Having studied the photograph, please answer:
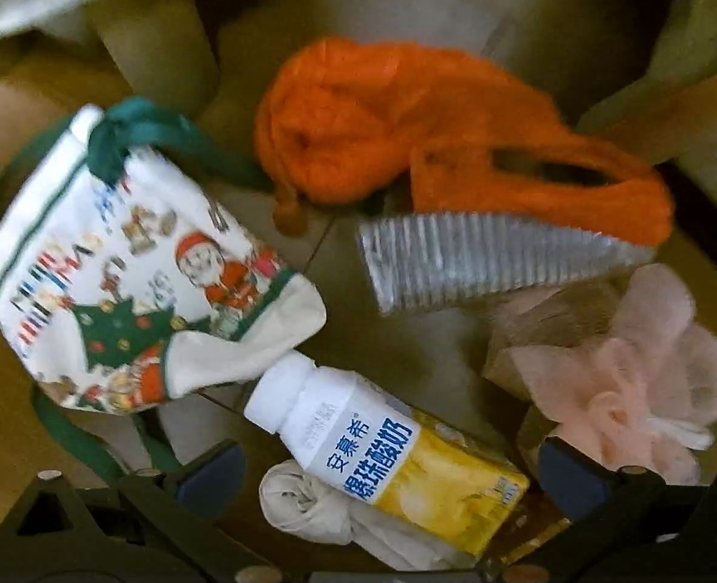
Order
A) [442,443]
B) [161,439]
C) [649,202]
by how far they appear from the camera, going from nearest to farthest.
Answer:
[649,202] < [442,443] < [161,439]

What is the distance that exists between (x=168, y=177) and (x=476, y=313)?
0.597ft

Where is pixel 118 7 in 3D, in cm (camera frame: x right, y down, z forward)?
(-10.5, -12.4, 14.7)

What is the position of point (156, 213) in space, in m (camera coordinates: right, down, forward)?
(-0.099, -0.039, 0.205)

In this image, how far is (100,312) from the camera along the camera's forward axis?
20.1cm

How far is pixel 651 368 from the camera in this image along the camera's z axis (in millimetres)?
177

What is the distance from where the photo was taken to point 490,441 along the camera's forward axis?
0.830 ft

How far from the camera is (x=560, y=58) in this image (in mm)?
257

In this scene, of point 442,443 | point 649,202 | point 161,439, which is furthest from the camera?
point 161,439

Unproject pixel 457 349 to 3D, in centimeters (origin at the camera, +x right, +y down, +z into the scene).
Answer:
(5.6, 3.3, 25.2)

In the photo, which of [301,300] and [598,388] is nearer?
[598,388]

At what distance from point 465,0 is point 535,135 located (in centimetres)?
13.9

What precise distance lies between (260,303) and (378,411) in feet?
0.242

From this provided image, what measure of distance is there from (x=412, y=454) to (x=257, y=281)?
0.106m

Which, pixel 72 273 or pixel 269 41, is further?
pixel 269 41

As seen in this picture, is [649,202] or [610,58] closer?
[649,202]

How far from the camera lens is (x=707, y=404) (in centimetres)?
16.9

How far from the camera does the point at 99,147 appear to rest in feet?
0.655

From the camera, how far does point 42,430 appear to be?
22.9 cm

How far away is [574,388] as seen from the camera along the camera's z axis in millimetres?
178

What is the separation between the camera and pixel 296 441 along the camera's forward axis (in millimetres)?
188

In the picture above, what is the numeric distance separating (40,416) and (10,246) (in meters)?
0.110

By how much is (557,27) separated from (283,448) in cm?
32.8
